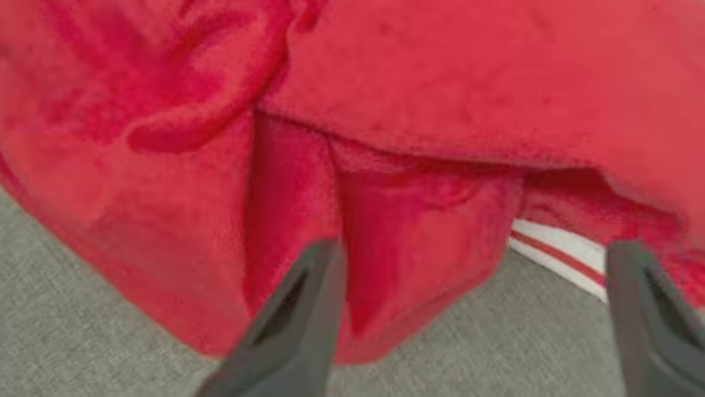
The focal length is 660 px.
Question: I want to know how far the point at 253,95 is from the camera.
a: 5.6 inches
b: 3.2 inches
Answer: a: 5.6 inches

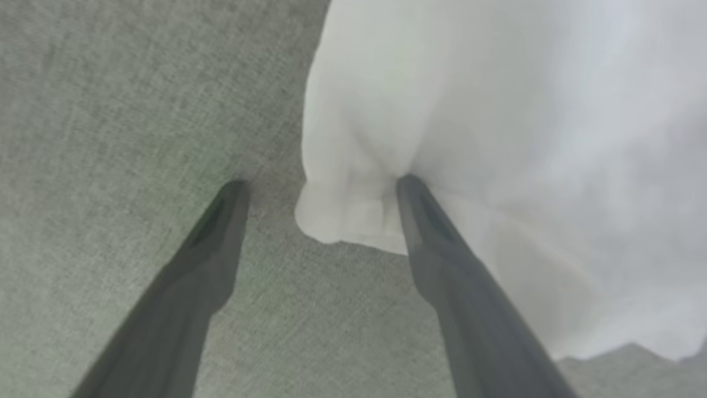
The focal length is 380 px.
Question: I want to know how far the point at 84,21 is from the camera.
a: 0.9 inches
b: 1.6 inches
c: 2.8 inches
d: 5.0 inches
Answer: c: 2.8 inches

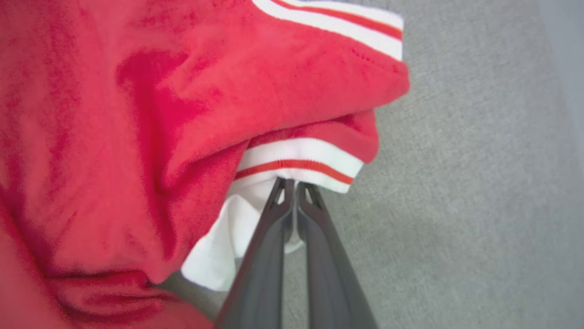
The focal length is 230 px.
Question: I want to know how far the point at 228,175 is from the camera.
a: 3.9 inches
b: 1.3 inches
c: 2.2 inches
Answer: a: 3.9 inches

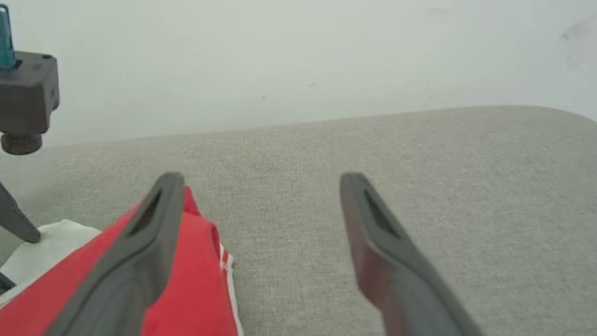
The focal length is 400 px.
Question: I want to know how far the point at 253,162 is from the camera.
a: 6.2 inches
b: 13.5 inches
Answer: b: 13.5 inches

